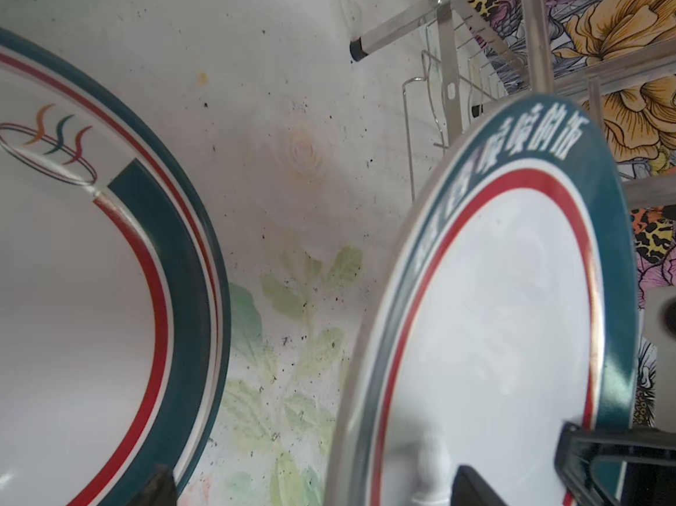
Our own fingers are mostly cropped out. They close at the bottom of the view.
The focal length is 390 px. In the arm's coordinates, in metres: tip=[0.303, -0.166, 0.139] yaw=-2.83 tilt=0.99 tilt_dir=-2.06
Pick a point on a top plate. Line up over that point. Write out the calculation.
Top plate: pixel (2, 302)
Spot straight below the gripper: (118, 426)
Offset right in the image: about -0.043 m
Offset up in the image: about 0.048 m
Image right, in the arm's axes = (cos(yaw), sin(yaw)) = (cos(-2.83), sin(-2.83)) = (-0.952, -0.307)
Image up, in the arm's axes = (-sin(yaw), cos(yaw)) = (0.307, -0.952)
Move = offset right * image right + offset up * image up = -0.043 * (-0.952, -0.307) + 0.048 * (0.307, -0.952) = (0.056, -0.032) m
New position = tip + move = (0.303, -0.166) + (0.056, -0.032) = (0.359, -0.198) m
Length of the move = sqrt(0.056^2 + (-0.032)^2) = 0.064 m
Lined up before the move (within 0.02 m)? 0.064 >= 0.02, so no
